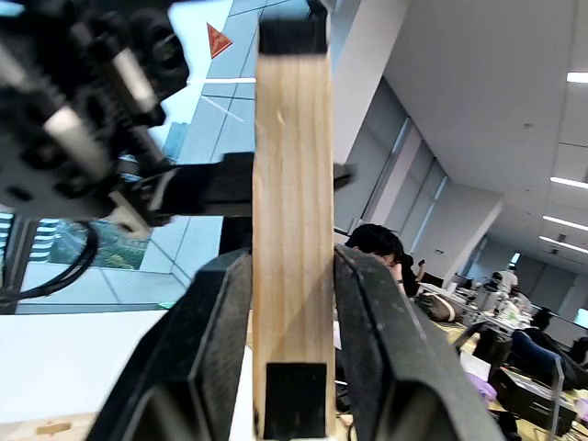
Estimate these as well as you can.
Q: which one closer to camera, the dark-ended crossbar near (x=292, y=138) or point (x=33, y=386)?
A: dark-ended crossbar near (x=292, y=138)
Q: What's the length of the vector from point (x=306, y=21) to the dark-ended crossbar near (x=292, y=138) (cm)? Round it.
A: 4
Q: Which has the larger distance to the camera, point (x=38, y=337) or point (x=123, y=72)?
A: point (x=38, y=337)
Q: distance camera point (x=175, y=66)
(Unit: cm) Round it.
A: 12
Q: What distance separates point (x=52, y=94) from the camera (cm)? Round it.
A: 10
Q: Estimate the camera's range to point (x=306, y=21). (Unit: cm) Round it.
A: 10
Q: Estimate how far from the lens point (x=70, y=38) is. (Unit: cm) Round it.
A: 10
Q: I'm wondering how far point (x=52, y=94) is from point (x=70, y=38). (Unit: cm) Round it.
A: 2
